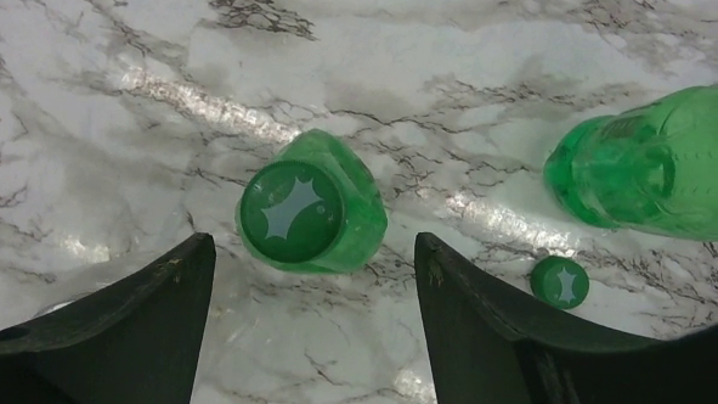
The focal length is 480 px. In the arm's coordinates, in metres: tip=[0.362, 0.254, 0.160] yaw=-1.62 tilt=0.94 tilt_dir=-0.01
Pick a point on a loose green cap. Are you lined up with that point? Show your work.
Loose green cap: at (560, 282)
Spot straight below the gripper: (312, 244)
Error right in the image ≈ 0.130 m
Error up in the image ≈ -0.031 m
Image right, in the arm's axes = (cos(yaw), sin(yaw)) = (cos(-1.62), sin(-1.62)) = (-0.049, -0.999)
Image up, in the arm's axes = (-sin(yaw), cos(yaw)) = (0.999, -0.049)
Move = error right × image right + error up × image up = 0.130 × (-0.049, -0.999) + (-0.031) × (0.999, -0.049) = (-0.037, -0.128) m
Goal = tip + move = (0.362, 0.254) + (-0.037, -0.128) = (0.325, 0.126) m
Length of the move = √((-0.037)² + (-0.128)²) = 0.133 m
Lined up (within 0.02 m)? 0.133 ≥ 0.02, so no
